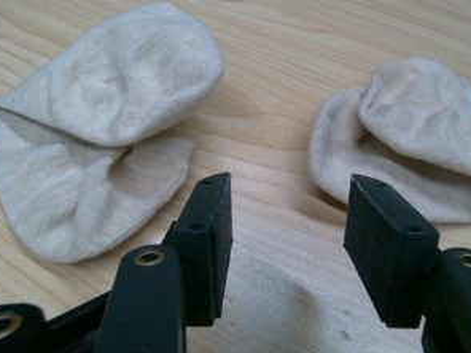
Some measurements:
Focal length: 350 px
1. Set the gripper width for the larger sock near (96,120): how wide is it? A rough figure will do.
99 millimetres.
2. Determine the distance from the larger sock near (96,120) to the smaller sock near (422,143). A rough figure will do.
128 millimetres.
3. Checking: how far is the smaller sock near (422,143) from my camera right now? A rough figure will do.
140 millimetres.
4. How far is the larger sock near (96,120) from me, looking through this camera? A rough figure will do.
130 millimetres.
